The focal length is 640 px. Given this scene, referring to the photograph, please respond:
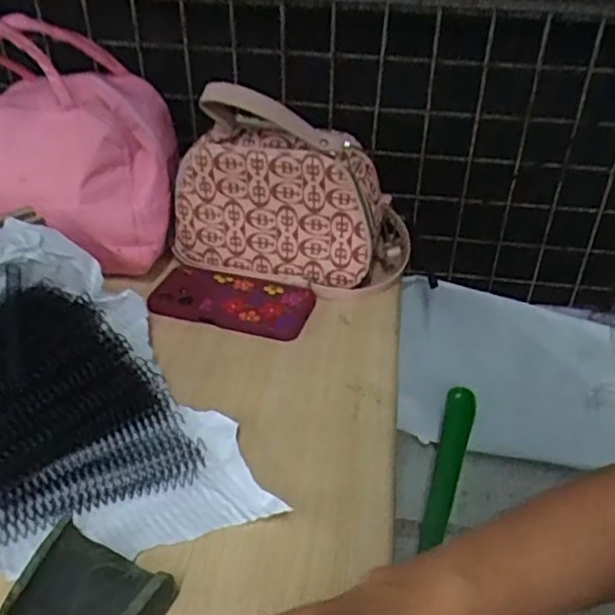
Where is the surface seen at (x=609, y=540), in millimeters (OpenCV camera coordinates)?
(175, 135, 371)

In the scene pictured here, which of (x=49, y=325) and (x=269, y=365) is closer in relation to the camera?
(x=49, y=325)

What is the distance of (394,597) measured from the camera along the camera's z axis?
0.32m

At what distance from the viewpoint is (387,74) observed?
2.442 ft

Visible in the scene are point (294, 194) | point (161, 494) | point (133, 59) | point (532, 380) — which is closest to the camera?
point (161, 494)

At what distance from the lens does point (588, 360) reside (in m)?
0.87

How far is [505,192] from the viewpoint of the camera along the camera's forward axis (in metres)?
0.80

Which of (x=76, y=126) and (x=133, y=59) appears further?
(x=133, y=59)

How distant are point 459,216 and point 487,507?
1.679 ft

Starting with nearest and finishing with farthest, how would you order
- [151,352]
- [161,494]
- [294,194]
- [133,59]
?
[161,494] → [151,352] → [294,194] → [133,59]

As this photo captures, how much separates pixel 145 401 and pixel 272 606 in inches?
8.02

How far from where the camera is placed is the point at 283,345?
0.63 meters

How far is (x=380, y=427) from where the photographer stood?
54.7 cm

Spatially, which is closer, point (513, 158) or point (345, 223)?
point (345, 223)

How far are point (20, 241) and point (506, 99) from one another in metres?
0.58

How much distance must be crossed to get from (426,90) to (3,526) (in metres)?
0.67

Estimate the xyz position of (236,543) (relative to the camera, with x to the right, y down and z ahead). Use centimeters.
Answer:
(-5.0, 16.7, 45.2)

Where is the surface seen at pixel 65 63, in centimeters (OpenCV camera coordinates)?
(-25.4, -25.6, 67.0)

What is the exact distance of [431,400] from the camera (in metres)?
0.93

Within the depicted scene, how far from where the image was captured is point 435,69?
74.1 cm

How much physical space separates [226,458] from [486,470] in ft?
1.94

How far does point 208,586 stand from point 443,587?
0.17m

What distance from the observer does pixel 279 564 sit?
0.44 metres
